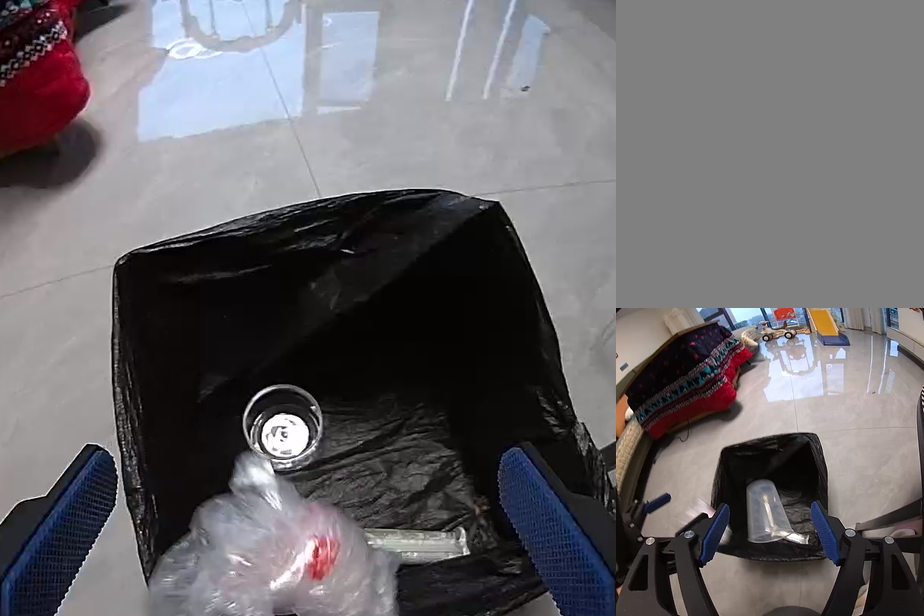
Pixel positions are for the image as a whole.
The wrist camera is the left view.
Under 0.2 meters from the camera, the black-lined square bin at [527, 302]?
No
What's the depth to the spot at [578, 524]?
0.071 meters, roughly.
